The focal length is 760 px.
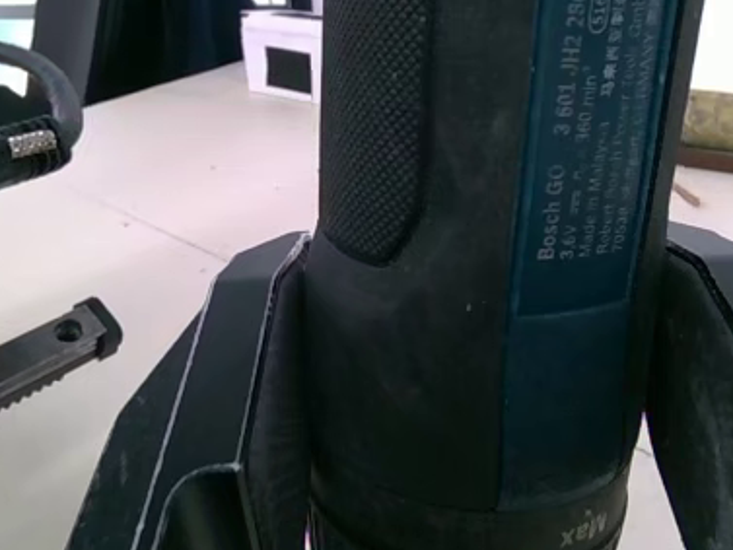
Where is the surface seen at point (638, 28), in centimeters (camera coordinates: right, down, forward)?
(2.3, -2.0, 6.1)

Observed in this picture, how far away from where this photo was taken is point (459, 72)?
0.06 metres

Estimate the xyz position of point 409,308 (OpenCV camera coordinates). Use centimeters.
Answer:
(0.4, 0.3, 7.0)

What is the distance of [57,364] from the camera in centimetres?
17.6

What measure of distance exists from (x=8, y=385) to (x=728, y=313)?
0.483ft

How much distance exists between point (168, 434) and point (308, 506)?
0.03m

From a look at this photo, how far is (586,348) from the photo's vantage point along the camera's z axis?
0.234ft

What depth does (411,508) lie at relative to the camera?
7.9 centimetres

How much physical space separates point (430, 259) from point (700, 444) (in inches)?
1.23

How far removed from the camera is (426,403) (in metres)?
0.07

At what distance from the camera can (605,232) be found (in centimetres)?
6.7

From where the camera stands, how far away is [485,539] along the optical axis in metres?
0.08

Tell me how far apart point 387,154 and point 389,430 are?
0.090 ft

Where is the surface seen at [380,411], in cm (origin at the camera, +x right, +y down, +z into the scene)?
(0.1, 1.3, 7.6)

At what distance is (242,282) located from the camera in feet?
0.26

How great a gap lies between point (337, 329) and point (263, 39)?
683 millimetres

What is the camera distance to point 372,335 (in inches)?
2.89
